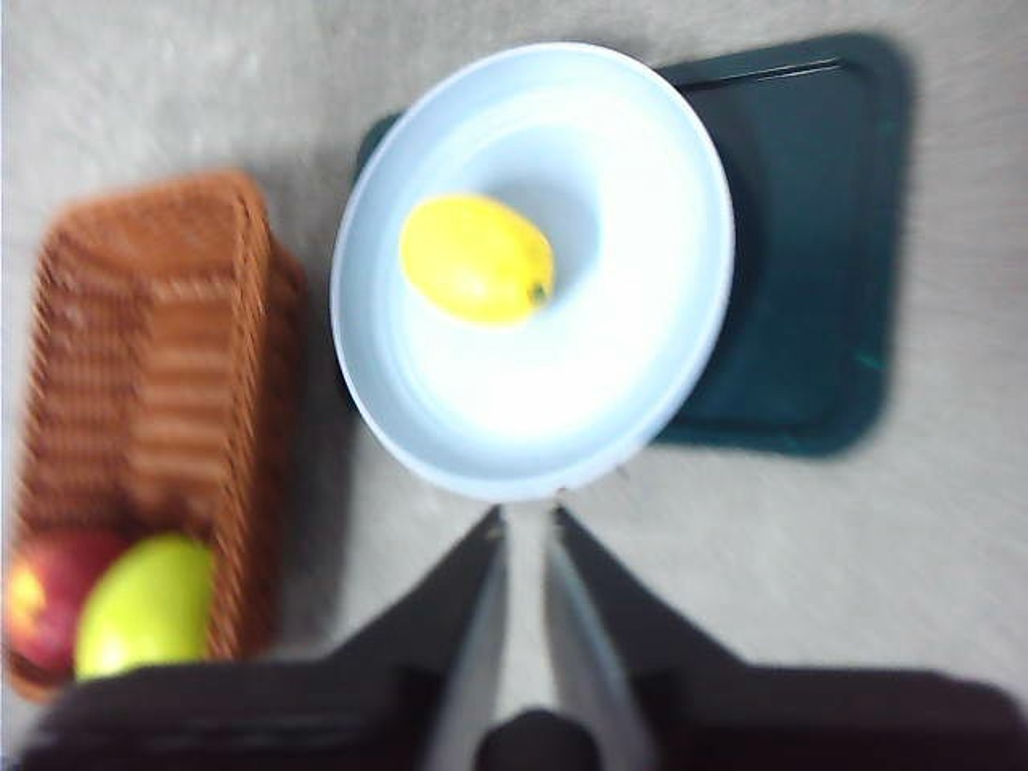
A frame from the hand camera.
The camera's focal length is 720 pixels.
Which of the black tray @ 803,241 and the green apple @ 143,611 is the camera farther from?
the green apple
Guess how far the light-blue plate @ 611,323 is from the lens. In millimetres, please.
roughly 309 mm
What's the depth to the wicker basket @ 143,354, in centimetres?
roughly 46.0 cm
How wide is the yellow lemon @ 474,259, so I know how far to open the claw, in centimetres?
roughly 6.6 cm
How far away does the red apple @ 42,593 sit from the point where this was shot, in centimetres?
roughly 37.3 cm
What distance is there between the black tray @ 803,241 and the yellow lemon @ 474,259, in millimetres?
roughly 127 mm
